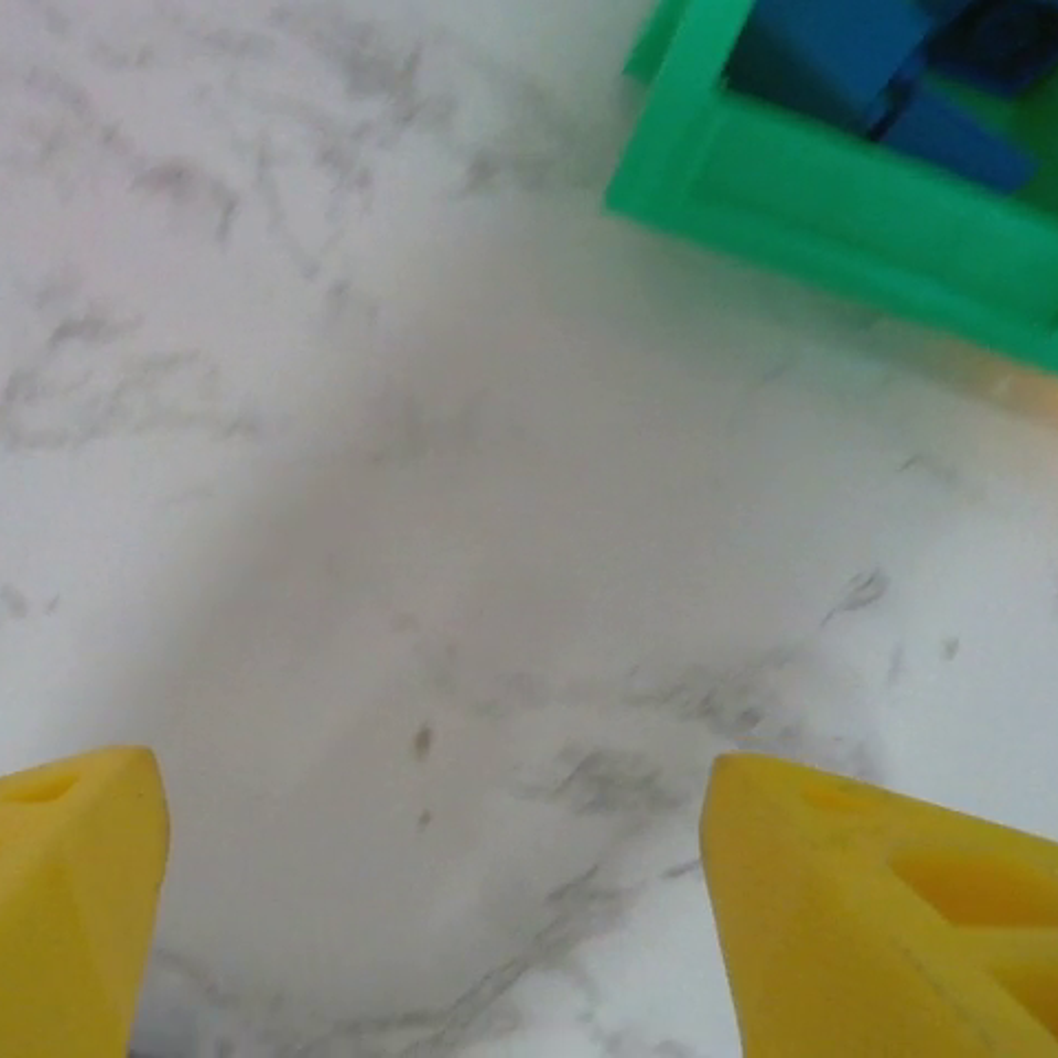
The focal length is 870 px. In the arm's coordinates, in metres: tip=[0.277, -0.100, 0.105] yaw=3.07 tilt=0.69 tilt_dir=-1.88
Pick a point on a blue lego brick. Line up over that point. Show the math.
Blue lego brick: at (926, 126)
Spot straight below the gripper: (352, 725)
Gap right in the image ≈ 0.125 m
Gap up in the image ≈ 0.135 m
Image right, in the arm's axes = (cos(yaw), sin(yaw)) = (cos(3.07), sin(3.07)) = (-0.997, 0.072)
Image up, in the arm's axes = (-sin(yaw), cos(yaw)) = (-0.072, -0.997)
Move = gap right × image right + gap up × image up = 0.125 × (-0.997, 0.072) + 0.135 × (-0.072, -0.997) = (-0.134, -0.126) m
Goal = tip + move = (0.277, -0.100) + (-0.134, -0.126) = (0.143, -0.226) m
Distance to move = √((-0.134)² + (-0.126)²) = 0.184 m
Lined up before the move (within 0.02 m)? 0.184 ≥ 0.02, so no
